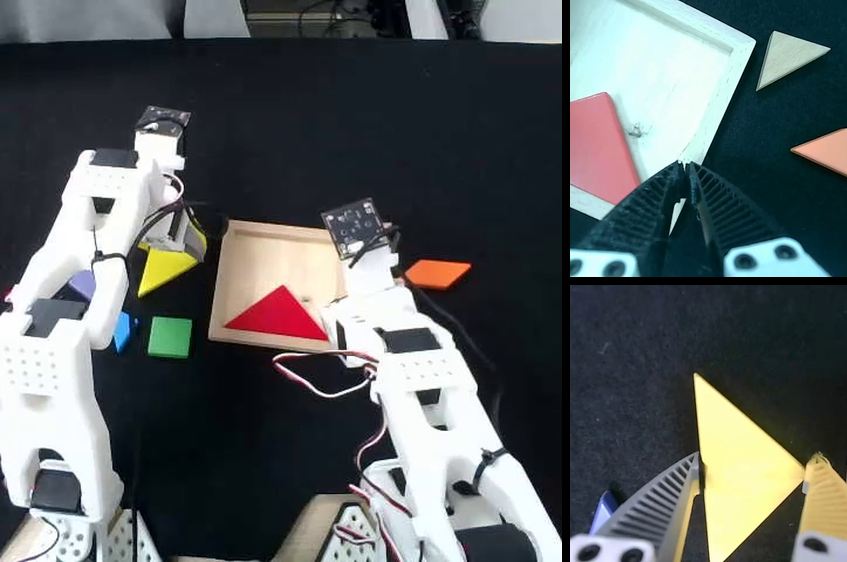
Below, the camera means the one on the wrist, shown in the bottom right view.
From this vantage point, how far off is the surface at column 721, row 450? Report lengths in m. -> 0.112 m
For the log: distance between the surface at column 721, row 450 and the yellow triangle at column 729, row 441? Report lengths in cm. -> 0.5 cm
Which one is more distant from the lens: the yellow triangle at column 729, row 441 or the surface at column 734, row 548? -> The surface at column 734, row 548
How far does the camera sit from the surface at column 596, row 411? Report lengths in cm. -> 11.1 cm
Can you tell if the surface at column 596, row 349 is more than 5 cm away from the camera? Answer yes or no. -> Yes
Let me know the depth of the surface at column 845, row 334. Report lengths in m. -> 0.095 m
